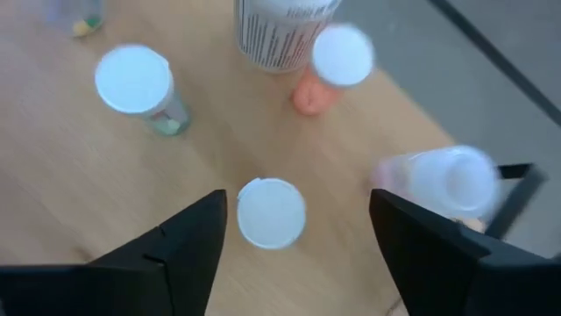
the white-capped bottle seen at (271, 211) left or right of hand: left
